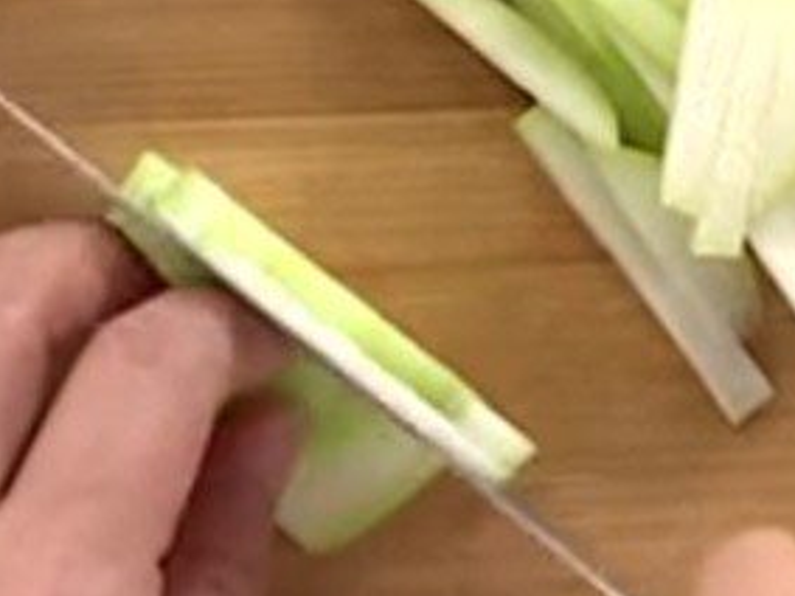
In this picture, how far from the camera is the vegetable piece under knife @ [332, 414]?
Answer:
84.7cm
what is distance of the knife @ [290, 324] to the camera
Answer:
81.9cm
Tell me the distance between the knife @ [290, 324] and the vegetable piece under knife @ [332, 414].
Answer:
3.2cm
